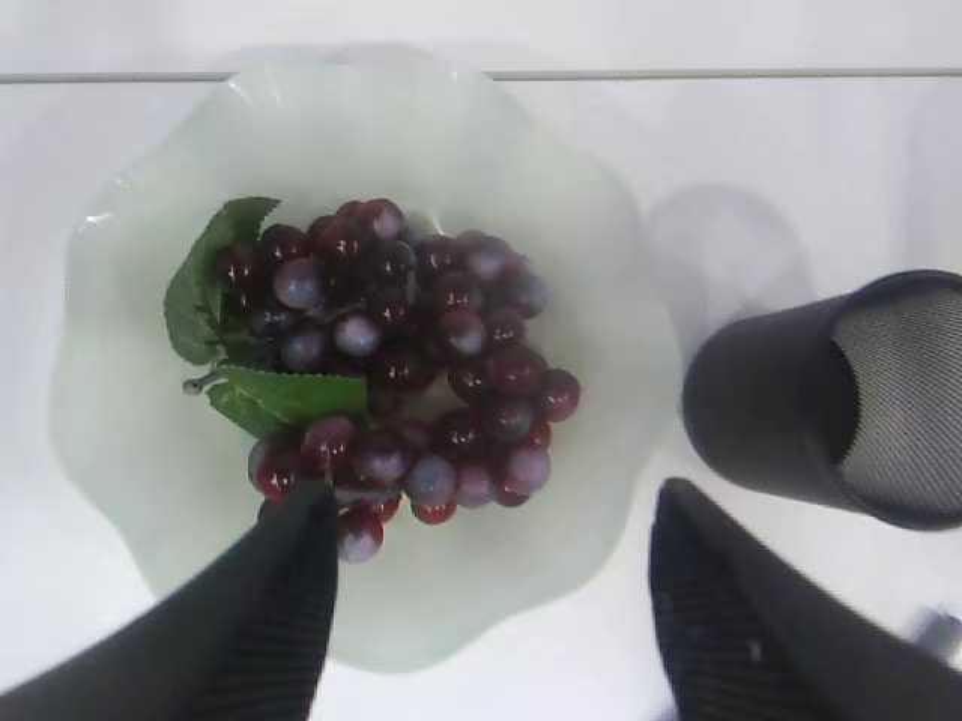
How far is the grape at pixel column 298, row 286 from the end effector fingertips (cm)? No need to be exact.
roughly 16 cm
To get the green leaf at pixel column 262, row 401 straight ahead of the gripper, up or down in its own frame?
down
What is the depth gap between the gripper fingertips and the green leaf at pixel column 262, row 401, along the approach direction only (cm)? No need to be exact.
roughly 12 cm
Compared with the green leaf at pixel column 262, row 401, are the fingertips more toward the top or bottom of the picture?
bottom
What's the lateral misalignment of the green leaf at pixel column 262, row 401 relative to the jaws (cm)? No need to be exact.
8 cm to the left
